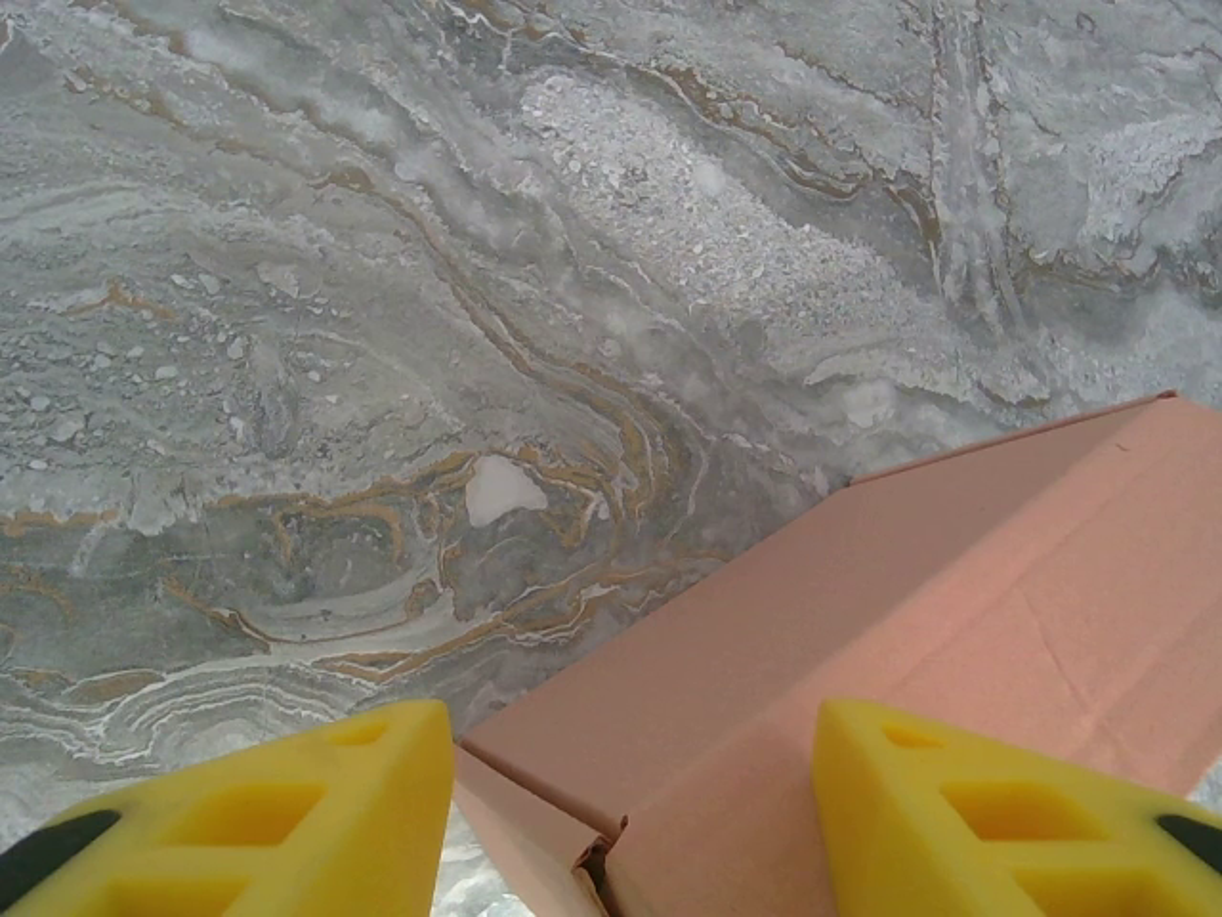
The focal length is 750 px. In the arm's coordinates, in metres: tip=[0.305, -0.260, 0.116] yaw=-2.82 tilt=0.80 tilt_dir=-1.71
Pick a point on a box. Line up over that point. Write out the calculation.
Box: pixel (1016, 587)
Spot straight below the gripper: (459, 698)
Error right in the picture ≈ 0.064 m
Error up in the picture ≈ 0.021 m
Picture right, in the arm's axes = (cos(yaw), sin(yaw)) = (cos(-2.82), sin(-2.82)) = (-0.949, -0.316)
Picture up, in the arm's axes = (-sin(yaw), cos(yaw)) = (0.316, -0.949)
Move = error right × picture right + error up × picture up = 0.064 × (-0.949, -0.316) + 0.021 × (0.316, -0.949) = (-0.054, -0.040) m
New position = tip + move = (0.305, -0.260) + (-0.054, -0.040) = (0.251, -0.300) m
Distance to move = √((-0.054)² + (-0.040)²) = 0.067 m
Lined up to begin with (within 0.02 m)? 0.067 ≥ 0.02, so no
